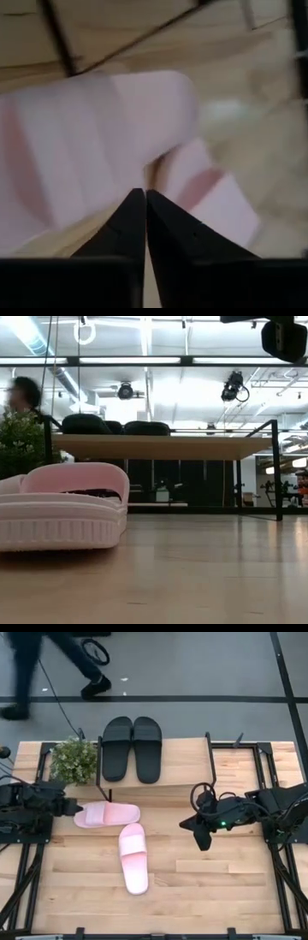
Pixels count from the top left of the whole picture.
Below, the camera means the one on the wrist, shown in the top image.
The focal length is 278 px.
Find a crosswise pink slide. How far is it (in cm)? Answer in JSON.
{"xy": [66, 163], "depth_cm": 18.2}
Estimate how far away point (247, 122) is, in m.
0.453
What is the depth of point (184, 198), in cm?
28.7
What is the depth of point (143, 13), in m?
0.311
